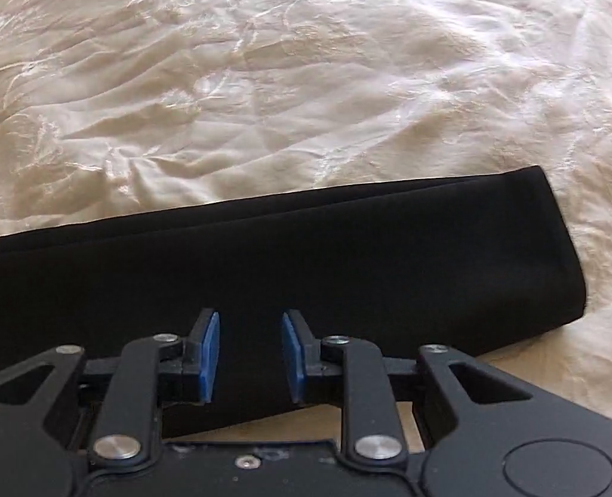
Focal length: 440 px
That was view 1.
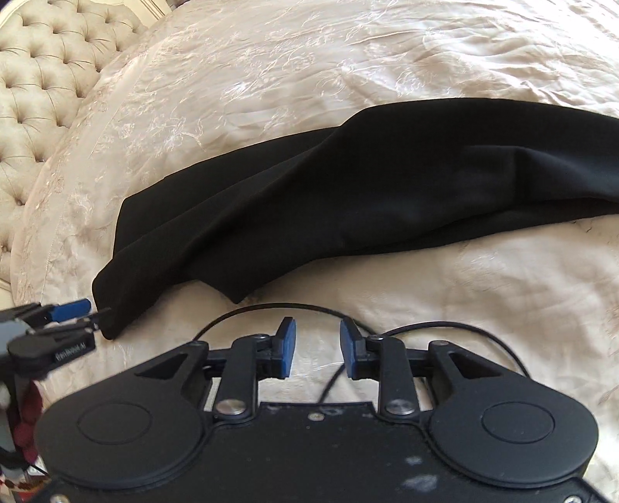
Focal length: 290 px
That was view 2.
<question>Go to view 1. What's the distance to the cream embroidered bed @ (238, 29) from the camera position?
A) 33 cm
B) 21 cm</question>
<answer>A</answer>
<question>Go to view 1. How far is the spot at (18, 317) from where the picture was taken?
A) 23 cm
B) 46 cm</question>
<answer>A</answer>
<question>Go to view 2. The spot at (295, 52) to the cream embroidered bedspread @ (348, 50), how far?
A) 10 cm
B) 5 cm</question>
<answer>A</answer>
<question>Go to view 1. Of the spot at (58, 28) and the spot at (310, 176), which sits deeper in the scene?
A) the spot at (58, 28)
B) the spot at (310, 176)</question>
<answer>A</answer>
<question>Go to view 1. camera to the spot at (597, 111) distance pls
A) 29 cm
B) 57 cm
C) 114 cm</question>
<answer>A</answer>
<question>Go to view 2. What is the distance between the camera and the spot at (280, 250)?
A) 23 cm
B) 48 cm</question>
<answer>A</answer>
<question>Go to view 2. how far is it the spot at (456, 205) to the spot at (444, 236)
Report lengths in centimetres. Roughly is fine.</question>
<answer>3 cm.</answer>
